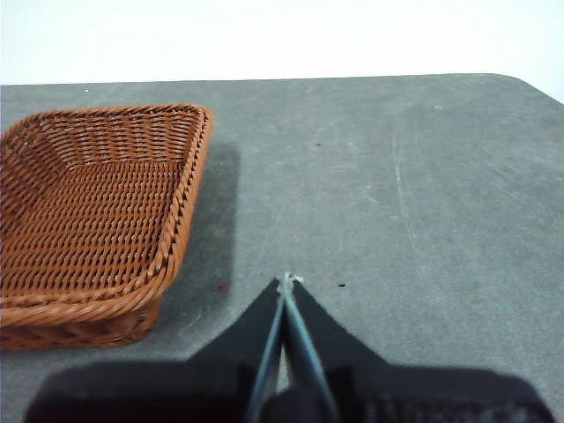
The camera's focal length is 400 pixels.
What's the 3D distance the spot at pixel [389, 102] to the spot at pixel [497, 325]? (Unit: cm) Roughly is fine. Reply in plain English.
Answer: I get 42 cm.
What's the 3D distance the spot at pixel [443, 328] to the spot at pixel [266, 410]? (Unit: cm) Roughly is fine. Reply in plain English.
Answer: I get 20 cm.
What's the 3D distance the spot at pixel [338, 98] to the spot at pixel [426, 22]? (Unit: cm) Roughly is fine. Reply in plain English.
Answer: I get 21 cm.
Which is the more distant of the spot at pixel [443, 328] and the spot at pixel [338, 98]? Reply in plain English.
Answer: The spot at pixel [338, 98] lies farther out.
